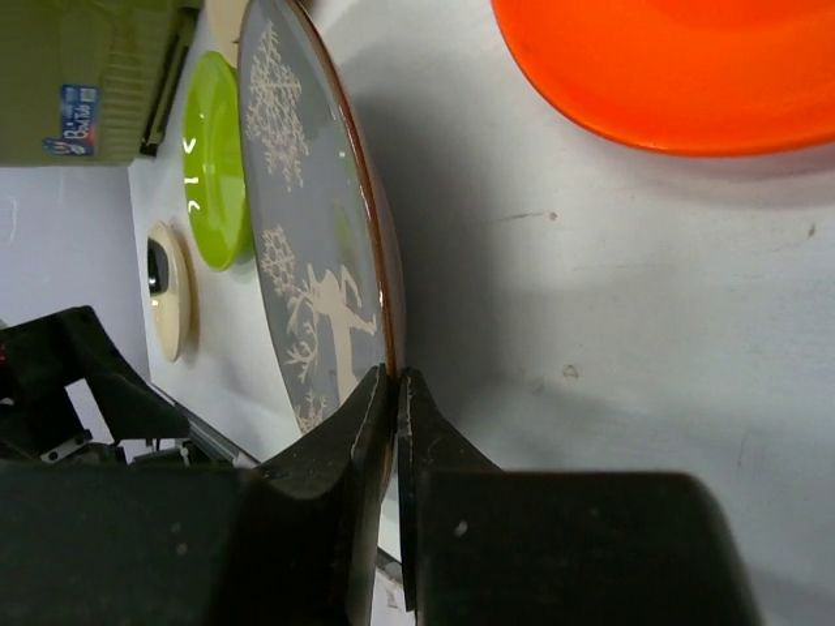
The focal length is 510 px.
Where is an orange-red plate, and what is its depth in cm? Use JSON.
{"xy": [680, 77], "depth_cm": 10.9}
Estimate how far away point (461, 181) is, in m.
0.18
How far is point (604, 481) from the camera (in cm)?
3.5
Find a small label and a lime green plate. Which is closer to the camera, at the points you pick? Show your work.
Small label: pixel (80, 98), depth ≈ 44.1 cm
Lime green plate: pixel (213, 166), depth ≈ 39.4 cm
Comparison: 39.4 < 44.1
Closer: lime green plate
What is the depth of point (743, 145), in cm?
9.4
